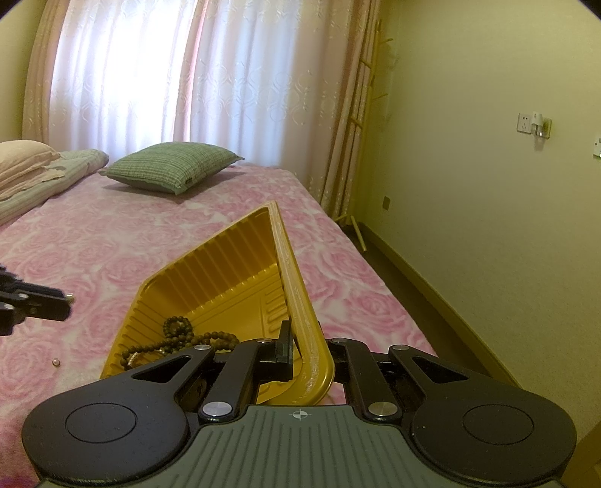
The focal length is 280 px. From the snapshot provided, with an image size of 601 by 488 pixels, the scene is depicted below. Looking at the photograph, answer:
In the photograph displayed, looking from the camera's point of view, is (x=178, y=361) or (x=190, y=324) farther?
(x=190, y=324)

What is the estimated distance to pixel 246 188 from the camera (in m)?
0.947

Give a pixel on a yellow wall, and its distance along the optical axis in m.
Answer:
(489,188), 1.032 m

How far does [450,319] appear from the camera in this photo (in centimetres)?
124.5

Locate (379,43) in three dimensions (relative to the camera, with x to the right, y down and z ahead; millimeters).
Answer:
(555, -1444, 1587)

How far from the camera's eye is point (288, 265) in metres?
0.162

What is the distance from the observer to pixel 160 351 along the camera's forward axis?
0.218 metres

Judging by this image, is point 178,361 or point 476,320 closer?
point 178,361

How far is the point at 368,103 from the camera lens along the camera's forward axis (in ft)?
5.802

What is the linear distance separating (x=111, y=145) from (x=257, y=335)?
6.602 feet

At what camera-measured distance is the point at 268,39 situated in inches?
58.99

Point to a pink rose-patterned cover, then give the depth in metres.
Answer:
[93,256], 0.429 metres

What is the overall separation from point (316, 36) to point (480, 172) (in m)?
1.363

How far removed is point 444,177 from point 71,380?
1.587m

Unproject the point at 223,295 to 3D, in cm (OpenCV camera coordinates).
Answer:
(-9.3, 6.1, 32.6)

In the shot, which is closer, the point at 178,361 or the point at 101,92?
the point at 178,361

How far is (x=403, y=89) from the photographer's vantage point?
1.612 metres

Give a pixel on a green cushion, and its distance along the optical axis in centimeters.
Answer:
[172,171], 79.2 centimeters

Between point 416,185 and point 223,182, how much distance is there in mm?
1143

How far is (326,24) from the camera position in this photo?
1.508 m
